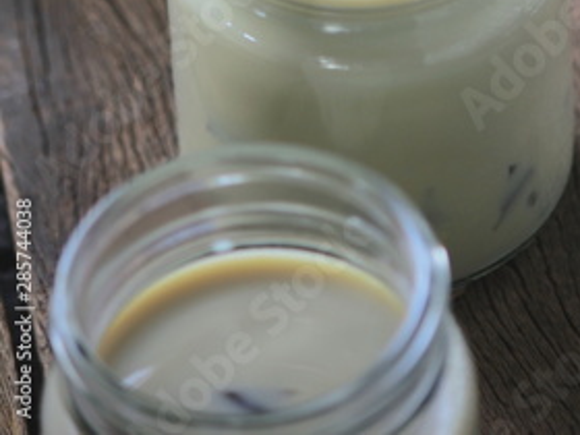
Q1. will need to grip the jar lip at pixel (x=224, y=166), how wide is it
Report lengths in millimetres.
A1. 60 millimetres

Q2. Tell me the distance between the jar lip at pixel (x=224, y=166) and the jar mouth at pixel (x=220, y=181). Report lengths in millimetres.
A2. 4 millimetres

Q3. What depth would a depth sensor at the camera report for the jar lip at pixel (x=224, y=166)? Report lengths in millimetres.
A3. 471 millimetres

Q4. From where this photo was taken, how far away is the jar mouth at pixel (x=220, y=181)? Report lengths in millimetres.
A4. 474 millimetres

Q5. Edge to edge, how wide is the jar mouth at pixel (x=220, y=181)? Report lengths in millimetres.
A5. 60 millimetres

